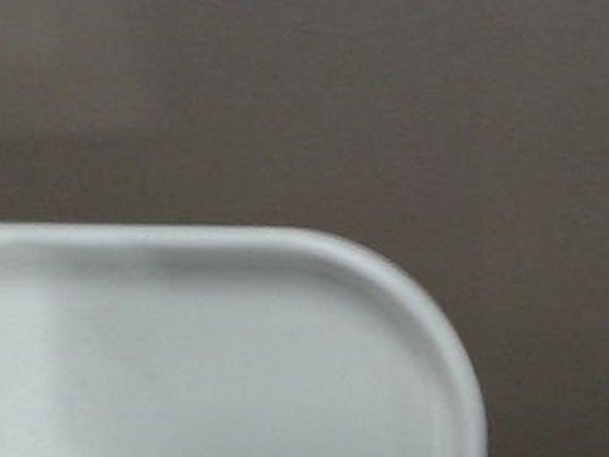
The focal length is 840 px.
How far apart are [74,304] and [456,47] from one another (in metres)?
0.092

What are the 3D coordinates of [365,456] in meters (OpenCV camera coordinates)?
(0.012, 0.045, 0.167)

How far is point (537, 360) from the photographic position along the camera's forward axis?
0.571 ft

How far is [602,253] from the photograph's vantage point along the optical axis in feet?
0.550

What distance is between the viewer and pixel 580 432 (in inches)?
6.91

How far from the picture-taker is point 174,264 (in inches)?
6.69

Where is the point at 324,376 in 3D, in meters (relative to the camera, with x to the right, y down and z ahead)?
(0.004, 0.029, 0.167)

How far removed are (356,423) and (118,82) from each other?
0.085 meters

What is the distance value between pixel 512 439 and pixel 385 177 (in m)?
0.063

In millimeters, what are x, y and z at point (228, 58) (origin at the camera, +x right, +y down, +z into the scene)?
(-16, -35, 173)

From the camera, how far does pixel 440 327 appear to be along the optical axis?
0.165 meters

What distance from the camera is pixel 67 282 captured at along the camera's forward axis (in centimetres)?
17.4

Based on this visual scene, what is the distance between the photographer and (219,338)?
0.169 metres

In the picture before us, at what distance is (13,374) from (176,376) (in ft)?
0.107

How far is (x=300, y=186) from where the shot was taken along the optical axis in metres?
0.176

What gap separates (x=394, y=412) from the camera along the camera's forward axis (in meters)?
0.167

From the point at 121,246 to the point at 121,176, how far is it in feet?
0.059
